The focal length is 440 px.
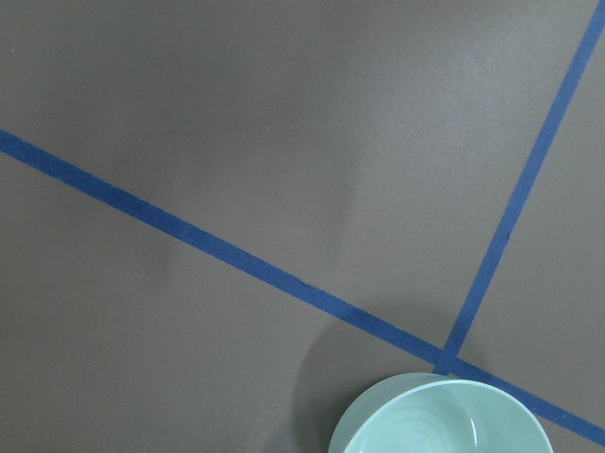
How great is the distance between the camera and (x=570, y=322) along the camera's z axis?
269 mm

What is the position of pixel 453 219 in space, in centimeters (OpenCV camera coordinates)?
(8.8, -0.5, 25.5)

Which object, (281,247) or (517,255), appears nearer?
(281,247)

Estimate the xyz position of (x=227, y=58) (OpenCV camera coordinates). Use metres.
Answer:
(-0.040, -0.090, 0.232)

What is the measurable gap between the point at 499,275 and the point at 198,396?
0.185 m

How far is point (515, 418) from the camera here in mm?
223

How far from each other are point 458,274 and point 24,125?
0.803 ft

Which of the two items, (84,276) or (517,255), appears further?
(517,255)

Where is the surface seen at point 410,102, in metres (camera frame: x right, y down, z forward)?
(0.062, -0.072, 0.250)

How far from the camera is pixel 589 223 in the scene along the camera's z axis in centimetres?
27.0

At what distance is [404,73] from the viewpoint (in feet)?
0.816

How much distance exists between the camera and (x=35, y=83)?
0.217 m

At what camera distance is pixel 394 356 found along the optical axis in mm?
251

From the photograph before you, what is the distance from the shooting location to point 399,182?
9.82 inches

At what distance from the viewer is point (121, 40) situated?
22.3 cm

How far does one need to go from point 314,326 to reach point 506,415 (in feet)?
0.357

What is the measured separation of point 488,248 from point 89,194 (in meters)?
0.223

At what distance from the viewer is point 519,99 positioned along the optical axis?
0.856 ft

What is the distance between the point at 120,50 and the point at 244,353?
17.1 centimetres

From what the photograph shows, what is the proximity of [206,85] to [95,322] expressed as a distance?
0.445 feet

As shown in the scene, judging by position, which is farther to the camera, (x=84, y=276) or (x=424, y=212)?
(x=424, y=212)
